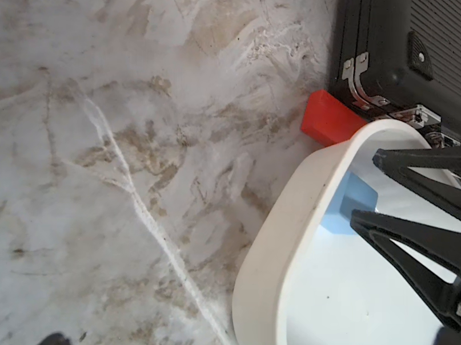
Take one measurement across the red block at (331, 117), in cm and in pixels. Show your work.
True span ≈ 3.2 cm
Edges: (315, 139), (342, 103)
Apparent span = √((342 - 315)² + (139 - 103)²) = 45 px
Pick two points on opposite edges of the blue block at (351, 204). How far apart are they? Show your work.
True span ≈ 4.0 cm
Edges: (333, 233), (366, 183)
Apparent span = √((366 - 333)² + (233 - 183)²) = 60 px
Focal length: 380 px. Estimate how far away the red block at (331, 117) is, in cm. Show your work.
Distance = focal length · true span / apparent span = 380 · 3.2 / 45 = 27.0 cm
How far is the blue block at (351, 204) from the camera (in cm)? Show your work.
Distance = focal length · true span / apparent span = 380 · 4.0 / 60 = 25.3 cm
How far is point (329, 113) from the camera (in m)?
0.268
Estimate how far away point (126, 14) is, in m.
0.215
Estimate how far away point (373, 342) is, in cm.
27.4
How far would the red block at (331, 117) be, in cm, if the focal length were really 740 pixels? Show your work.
Distance = focal length · true span / apparent span = 740 · 3.2 / 45 = 52.6 cm
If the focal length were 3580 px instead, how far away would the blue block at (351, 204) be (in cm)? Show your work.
Distance = focal length · true span / apparent span = 3580 · 4.0 / 60 = 238.7 cm
